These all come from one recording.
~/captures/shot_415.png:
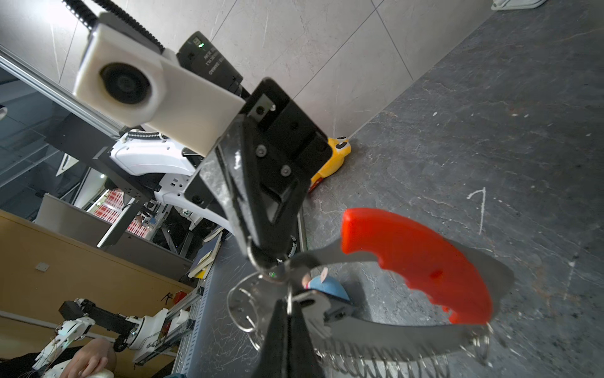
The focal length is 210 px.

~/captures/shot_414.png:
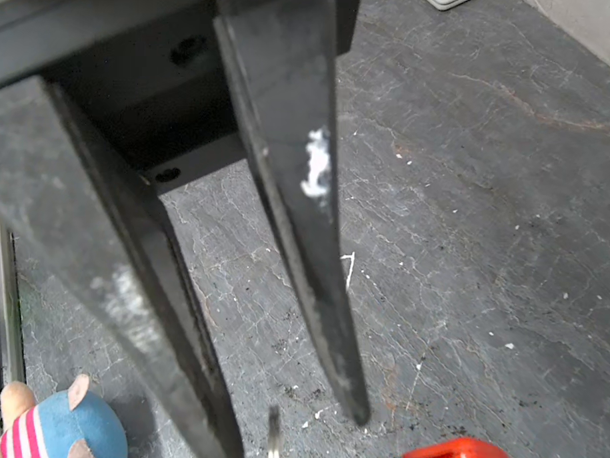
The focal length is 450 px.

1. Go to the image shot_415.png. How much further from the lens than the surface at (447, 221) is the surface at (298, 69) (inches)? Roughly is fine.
~11 in.
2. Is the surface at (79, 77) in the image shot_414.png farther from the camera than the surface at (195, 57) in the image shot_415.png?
No.
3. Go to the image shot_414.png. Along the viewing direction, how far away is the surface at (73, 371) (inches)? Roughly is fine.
~16 in.
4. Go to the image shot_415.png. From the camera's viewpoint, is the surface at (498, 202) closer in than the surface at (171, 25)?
Yes.
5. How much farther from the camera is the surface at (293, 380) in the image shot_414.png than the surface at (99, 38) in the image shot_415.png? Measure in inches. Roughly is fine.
12 in.
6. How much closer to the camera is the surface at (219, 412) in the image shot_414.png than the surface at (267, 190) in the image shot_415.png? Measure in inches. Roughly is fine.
2 in.
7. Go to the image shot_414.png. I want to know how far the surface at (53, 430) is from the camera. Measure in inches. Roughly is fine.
~12 in.
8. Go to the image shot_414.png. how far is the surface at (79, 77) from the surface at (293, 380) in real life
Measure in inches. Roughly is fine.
~13 in.
